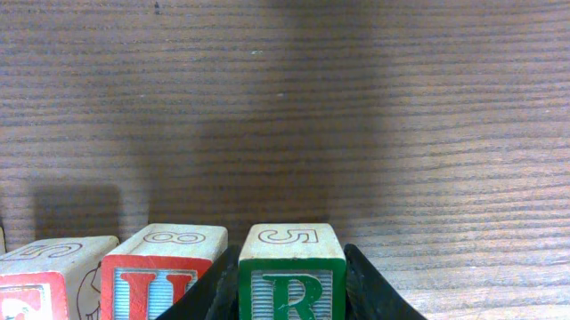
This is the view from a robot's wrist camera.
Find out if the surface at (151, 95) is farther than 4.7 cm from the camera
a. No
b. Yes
b. Yes
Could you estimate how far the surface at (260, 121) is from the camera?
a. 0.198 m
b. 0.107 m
b. 0.107 m
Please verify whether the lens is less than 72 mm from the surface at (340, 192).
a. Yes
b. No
b. No
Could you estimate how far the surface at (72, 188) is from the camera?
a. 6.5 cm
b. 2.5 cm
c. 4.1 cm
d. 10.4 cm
d. 10.4 cm
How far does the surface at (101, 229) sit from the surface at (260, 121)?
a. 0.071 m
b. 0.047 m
a. 0.071 m
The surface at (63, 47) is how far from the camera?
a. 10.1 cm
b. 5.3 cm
a. 10.1 cm
